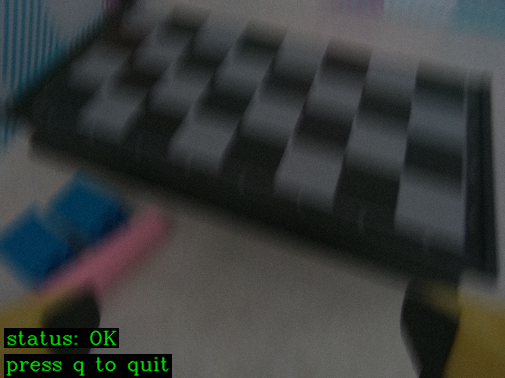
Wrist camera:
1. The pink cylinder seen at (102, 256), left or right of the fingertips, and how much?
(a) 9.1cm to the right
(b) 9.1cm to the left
(b)
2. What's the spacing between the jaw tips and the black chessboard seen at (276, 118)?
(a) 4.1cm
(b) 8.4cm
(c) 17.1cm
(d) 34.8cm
(c)
